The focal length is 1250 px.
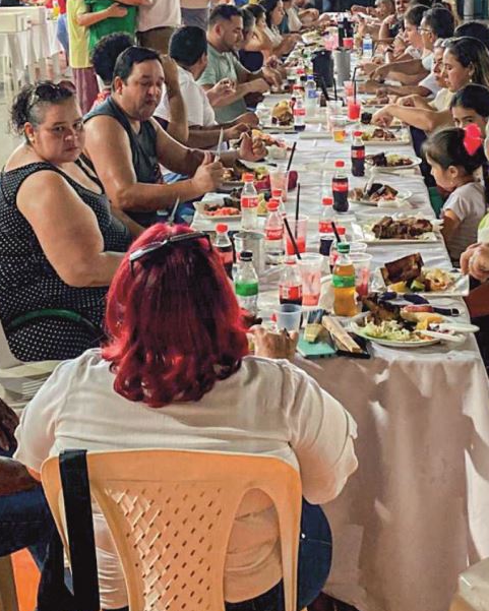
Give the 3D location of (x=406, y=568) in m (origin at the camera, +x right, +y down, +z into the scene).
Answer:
(0.32, 0.53, 2.50)

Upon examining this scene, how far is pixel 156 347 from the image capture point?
5.87 ft

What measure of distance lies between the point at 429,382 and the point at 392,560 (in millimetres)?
376

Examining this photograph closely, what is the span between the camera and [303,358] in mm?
2476

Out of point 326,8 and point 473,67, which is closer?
point 473,67

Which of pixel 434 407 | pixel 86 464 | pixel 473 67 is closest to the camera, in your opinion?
pixel 86 464

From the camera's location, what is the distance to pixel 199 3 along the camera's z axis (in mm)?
10342

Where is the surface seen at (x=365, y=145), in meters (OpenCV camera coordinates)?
(0.51, -0.67, 5.23)

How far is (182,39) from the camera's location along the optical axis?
5.59 metres

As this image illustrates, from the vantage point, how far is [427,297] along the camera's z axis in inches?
114

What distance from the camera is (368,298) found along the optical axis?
279 centimetres

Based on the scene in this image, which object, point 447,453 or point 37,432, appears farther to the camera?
point 447,453

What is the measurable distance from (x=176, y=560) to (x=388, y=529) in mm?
769

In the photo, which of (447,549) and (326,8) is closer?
(447,549)

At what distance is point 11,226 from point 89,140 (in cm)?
102

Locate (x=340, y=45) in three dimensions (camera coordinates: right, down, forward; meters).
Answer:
(0.70, -1.90, 9.16)

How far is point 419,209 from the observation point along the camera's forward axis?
3.89 meters

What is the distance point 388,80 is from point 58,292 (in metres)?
4.60

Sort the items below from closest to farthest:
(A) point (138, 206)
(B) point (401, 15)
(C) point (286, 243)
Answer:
(C) point (286, 243) → (A) point (138, 206) → (B) point (401, 15)

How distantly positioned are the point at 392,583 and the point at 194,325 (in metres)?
0.96

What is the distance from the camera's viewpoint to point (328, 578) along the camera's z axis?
2588 millimetres

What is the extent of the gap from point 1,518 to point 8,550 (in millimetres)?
60

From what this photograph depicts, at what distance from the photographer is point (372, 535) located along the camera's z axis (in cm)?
253
